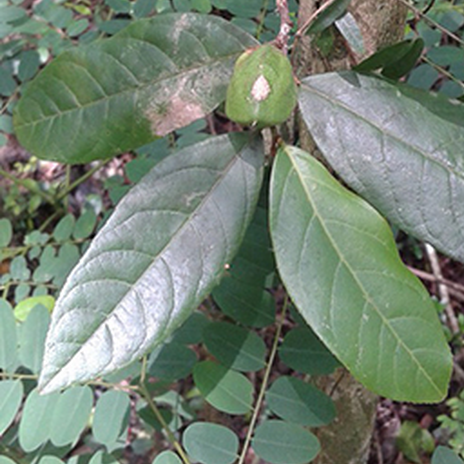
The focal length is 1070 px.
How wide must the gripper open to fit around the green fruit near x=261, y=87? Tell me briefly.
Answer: The width across the green fruit near x=261, y=87 works out to 0.029 metres.
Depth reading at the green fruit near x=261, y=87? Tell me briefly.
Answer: In camera coordinates, the green fruit near x=261, y=87 has a depth of 0.464 metres.
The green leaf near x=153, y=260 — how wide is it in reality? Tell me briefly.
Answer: Side to side, the width of the green leaf near x=153, y=260 is about 0.055 metres.
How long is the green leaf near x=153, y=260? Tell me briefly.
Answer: Physically, the green leaf near x=153, y=260 is about 0.147 metres in length.
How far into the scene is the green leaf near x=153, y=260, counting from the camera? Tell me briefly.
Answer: From the viewpoint of this photo, the green leaf near x=153, y=260 is 0.478 metres away.
